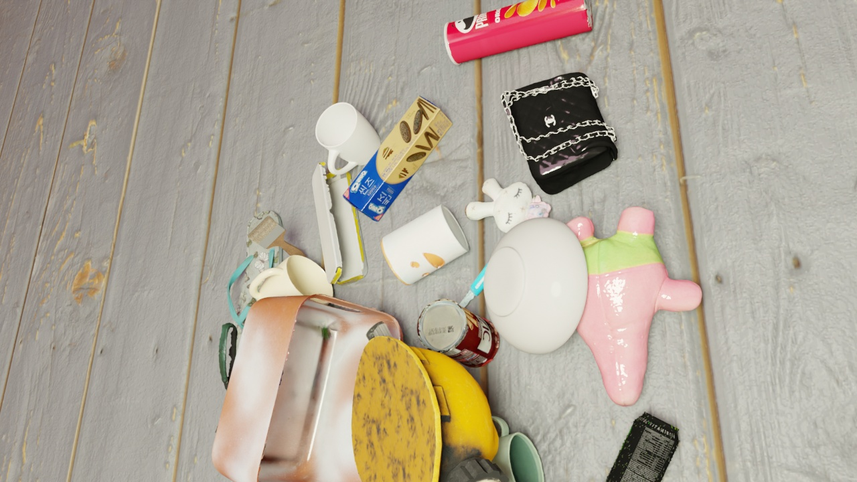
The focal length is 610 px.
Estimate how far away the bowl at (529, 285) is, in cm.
78.1
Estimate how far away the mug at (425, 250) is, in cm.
90.5
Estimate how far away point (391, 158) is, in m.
0.96
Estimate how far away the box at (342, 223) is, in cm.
101.5
